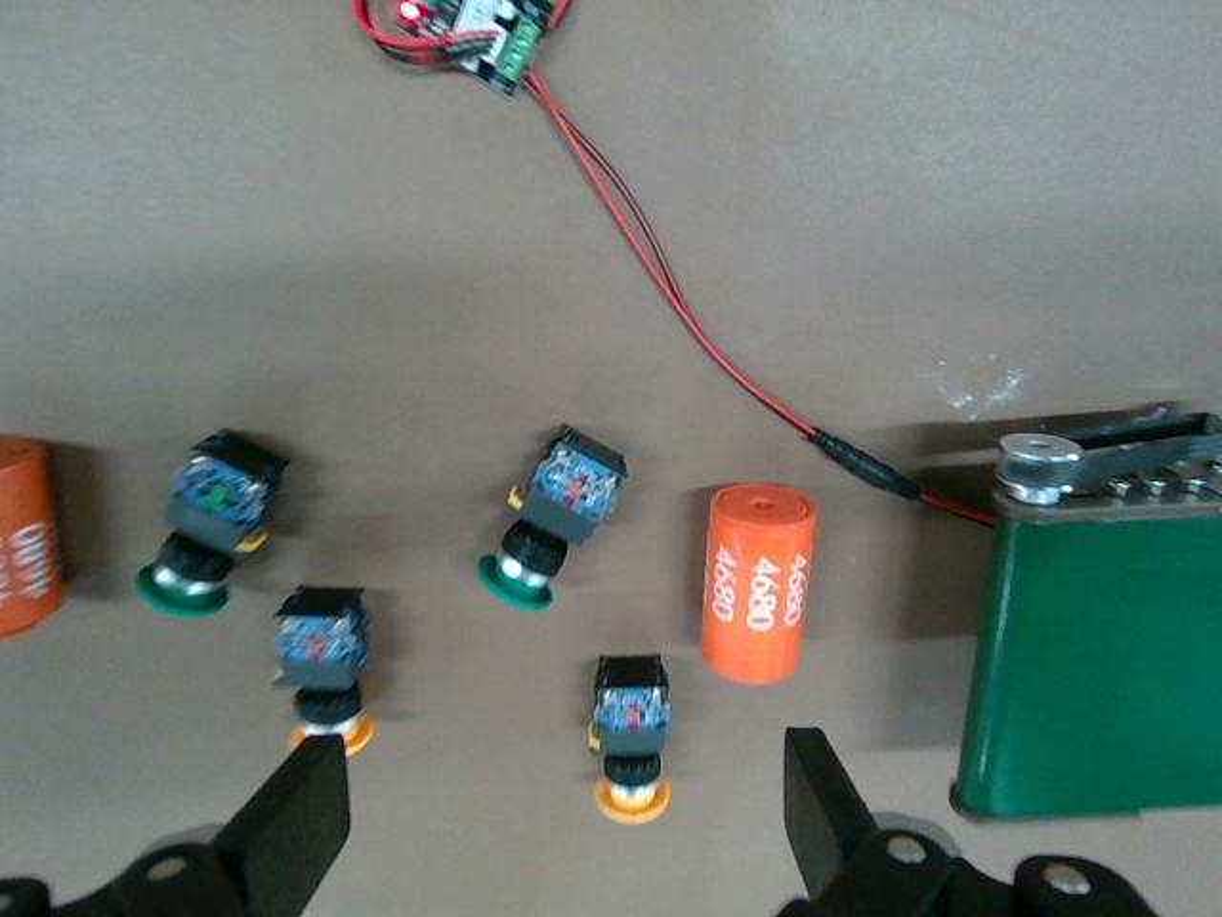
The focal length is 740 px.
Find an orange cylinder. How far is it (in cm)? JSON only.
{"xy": [760, 524], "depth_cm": 30.8}
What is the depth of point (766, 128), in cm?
29.1
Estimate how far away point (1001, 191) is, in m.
0.302
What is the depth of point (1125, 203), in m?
0.305
